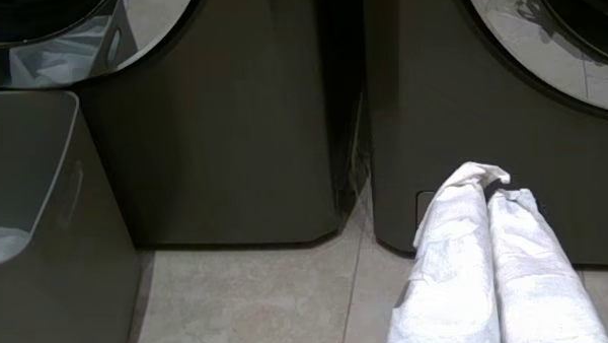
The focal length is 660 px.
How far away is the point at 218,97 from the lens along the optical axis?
796 millimetres

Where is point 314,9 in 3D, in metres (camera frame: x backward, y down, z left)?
(-0.719, -0.168, -0.015)

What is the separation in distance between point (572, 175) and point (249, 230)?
1.539 feet

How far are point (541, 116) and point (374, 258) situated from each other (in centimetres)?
36.5

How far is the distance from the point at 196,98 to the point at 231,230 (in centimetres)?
25.5

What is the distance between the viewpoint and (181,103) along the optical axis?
0.814 metres

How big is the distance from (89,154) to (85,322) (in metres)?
0.199

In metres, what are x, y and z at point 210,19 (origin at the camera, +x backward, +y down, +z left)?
(-0.735, -0.156, 0.092)

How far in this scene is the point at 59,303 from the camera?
757mm

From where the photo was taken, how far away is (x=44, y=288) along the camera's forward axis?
73.3 centimetres

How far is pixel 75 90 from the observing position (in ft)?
2.768

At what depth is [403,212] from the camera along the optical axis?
35.16 inches

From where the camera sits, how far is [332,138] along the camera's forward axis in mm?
883

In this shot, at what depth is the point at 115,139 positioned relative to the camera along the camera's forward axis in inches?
34.90

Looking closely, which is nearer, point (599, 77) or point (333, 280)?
point (599, 77)

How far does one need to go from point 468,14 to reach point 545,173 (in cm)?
23.3

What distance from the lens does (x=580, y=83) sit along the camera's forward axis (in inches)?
27.09

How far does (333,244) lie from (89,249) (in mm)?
350

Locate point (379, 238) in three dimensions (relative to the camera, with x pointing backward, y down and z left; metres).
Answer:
(-0.970, 0.099, -0.113)
